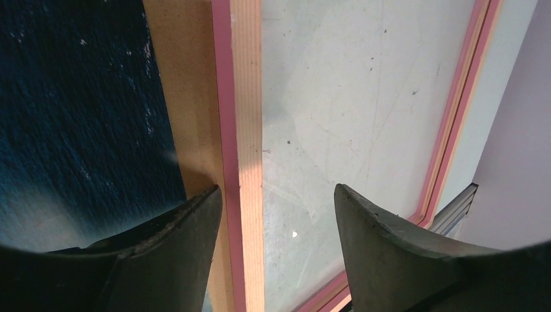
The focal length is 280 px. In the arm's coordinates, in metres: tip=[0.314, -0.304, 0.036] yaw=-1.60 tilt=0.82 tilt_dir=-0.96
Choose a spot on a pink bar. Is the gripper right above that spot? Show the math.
Pink bar: at (226, 65)
Spot straight below the gripper: (259, 181)
Gap right in the image ≈ -0.013 m
Gap up in the image ≈ 0.064 m
Image right, in the arm's axes = (cos(yaw), sin(yaw)) = (cos(-1.60), sin(-1.60)) = (-0.029, -1.000)
Image up, in the arm's axes = (-sin(yaw), cos(yaw)) = (1.000, -0.029)
Move = gap right · image right + gap up · image up = -0.013 · (-0.029, -1.000) + 0.064 · (1.000, -0.029) = (0.064, 0.011) m
New position = tip + move = (0.314, -0.304) + (0.064, 0.011) = (0.378, -0.293) m
Length of the move = √(0.064² + 0.011²) = 0.065 m
Lined up (within 0.02 m)? 0.065 ≥ 0.02, so no
